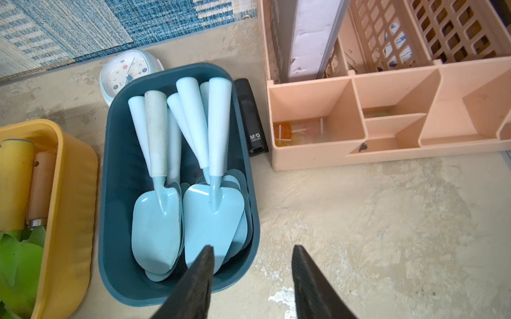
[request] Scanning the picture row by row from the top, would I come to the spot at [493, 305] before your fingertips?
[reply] No.
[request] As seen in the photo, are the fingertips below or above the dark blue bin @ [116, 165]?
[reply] Below.
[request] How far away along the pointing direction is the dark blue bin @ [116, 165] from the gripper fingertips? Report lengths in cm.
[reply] About 12.8 cm.
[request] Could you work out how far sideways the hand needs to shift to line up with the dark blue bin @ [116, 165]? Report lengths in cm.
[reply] Left 16.8 cm.
